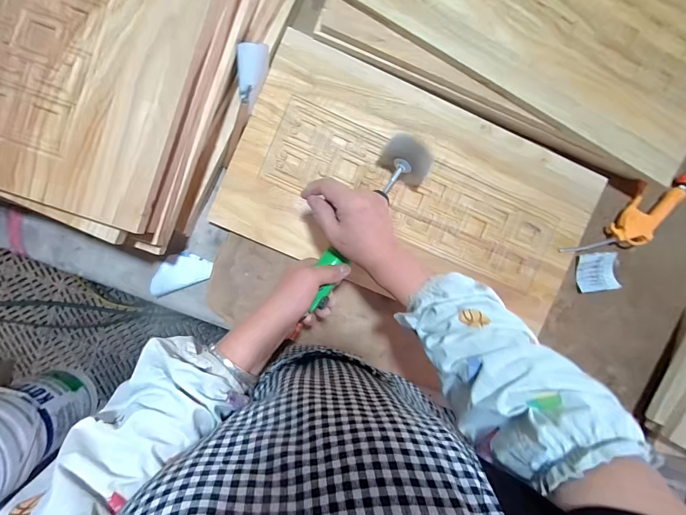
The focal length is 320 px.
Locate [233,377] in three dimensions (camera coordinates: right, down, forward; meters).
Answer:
(-0.110, 0.120, 0.319)

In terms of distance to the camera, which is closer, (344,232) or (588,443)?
(588,443)

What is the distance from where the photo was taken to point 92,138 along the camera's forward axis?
1.163ft

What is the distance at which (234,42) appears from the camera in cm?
42.0

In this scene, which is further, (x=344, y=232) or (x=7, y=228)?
(x=7, y=228)

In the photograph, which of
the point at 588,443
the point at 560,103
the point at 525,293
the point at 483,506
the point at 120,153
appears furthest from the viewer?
the point at 525,293

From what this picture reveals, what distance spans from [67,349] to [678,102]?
180.5cm

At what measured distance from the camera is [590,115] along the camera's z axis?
1.528 feet

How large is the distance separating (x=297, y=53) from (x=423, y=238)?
1.145 ft

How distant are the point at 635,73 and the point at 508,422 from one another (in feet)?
1.767

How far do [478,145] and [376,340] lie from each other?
14.07 inches

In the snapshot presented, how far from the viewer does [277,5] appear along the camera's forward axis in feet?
1.510

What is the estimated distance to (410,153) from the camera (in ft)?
1.539

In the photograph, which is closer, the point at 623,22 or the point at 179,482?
the point at 179,482

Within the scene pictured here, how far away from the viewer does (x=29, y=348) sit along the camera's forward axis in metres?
1.207

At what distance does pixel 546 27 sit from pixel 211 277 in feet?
2.057

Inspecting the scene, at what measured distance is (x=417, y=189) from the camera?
0.515 meters

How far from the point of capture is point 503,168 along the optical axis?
0.517 m

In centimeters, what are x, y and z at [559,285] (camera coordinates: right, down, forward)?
(35.7, 4.7, 52.6)

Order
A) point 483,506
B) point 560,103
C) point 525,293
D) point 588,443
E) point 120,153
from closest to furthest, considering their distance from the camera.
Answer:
point 483,506 < point 588,443 < point 120,153 < point 560,103 < point 525,293

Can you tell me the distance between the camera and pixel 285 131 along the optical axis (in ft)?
1.630

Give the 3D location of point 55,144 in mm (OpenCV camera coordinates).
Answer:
(-319, -125, 353)

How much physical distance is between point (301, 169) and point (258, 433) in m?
0.382
